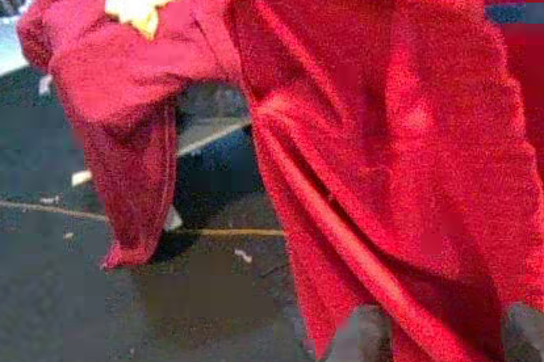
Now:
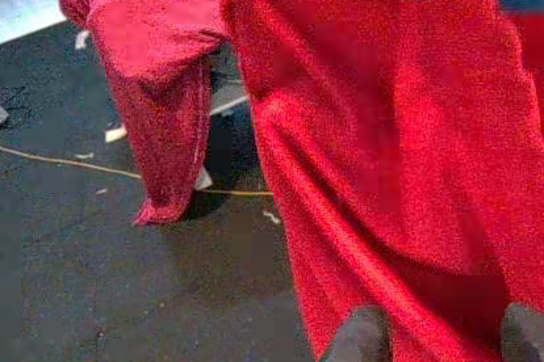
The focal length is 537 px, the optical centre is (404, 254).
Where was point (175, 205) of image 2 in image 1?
[144, 246]
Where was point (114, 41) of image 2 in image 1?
[78, 85]
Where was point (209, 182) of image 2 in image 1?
[179, 222]
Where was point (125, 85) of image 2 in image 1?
[90, 128]
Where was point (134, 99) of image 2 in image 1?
[100, 141]
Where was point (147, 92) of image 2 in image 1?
[113, 134]
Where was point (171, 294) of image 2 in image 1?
[140, 338]
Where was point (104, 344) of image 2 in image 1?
out of view
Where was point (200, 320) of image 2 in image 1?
out of view
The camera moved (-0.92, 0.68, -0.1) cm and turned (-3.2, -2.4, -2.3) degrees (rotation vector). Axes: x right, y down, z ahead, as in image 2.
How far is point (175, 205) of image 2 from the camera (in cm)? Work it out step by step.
In image 1: (144, 246)
Lens distortion: small
Without the rotation = (144, 246) rotated by (3.2, 2.4, 2.3) degrees = (172, 207)
Parallax in x = 172 - 175 = -3 px, too small to triangulate
Depth by eye ≈ 126.5 cm
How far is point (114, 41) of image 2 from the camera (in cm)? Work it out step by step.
In image 1: (78, 85)
Lens distortion: small
Without the rotation = (78, 85) rotated by (3.2, 2.4, 2.3) degrees = (110, 43)
Parallax in x = 110 - 114 = -4 px, too small to triangulate
Depth by eye ≈ 99.7 cm
